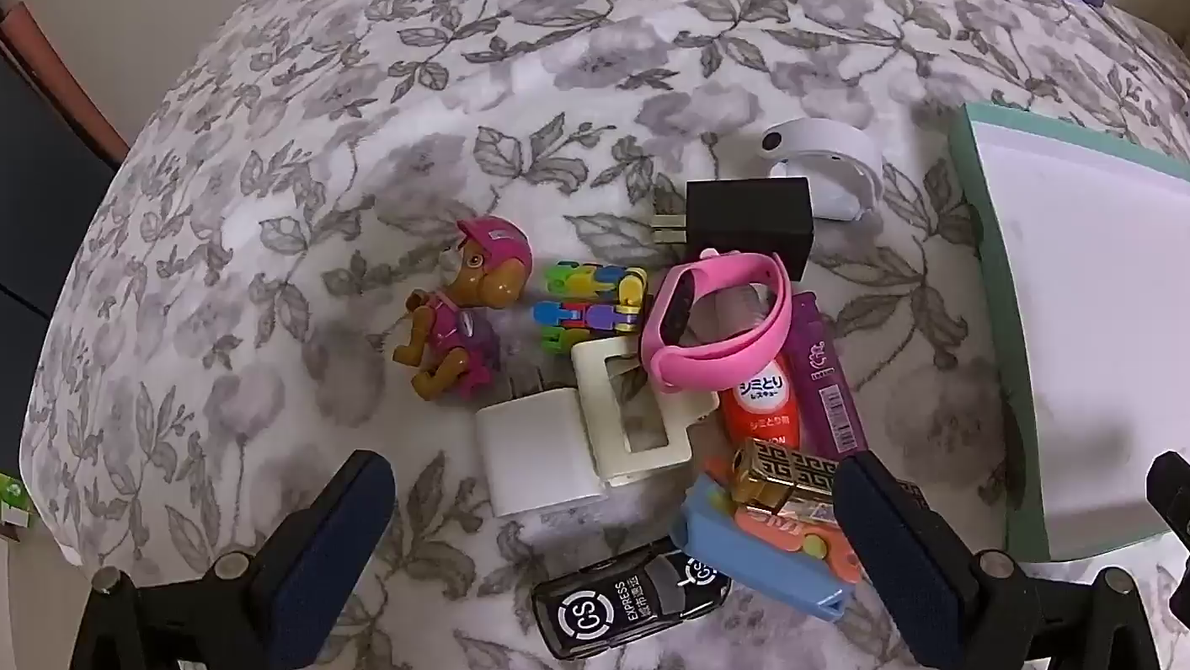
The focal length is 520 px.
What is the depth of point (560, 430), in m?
0.181
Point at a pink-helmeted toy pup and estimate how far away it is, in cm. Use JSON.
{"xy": [451, 325], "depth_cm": 20.9}
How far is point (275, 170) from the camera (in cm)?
30.6
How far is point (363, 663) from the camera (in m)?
0.169
